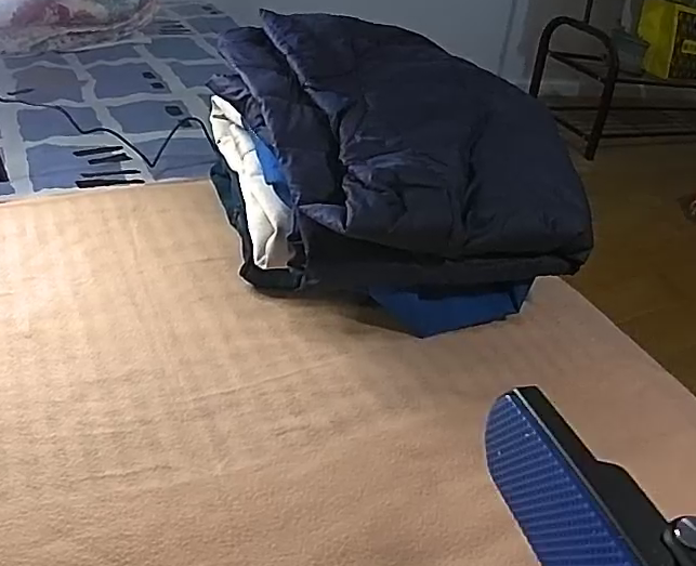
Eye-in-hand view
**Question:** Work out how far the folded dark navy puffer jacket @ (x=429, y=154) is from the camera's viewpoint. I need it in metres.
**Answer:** about 0.378 m

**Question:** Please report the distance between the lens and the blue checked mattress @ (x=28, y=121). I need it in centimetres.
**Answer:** about 82.8 cm

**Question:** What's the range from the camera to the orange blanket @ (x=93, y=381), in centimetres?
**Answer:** about 45.1 cm

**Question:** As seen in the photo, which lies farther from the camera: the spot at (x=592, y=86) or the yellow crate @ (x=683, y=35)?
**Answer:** the spot at (x=592, y=86)

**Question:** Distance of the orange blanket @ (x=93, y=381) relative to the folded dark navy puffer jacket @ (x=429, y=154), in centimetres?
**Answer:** about 27.9 cm

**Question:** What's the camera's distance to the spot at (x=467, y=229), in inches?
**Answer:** about 14.5 in

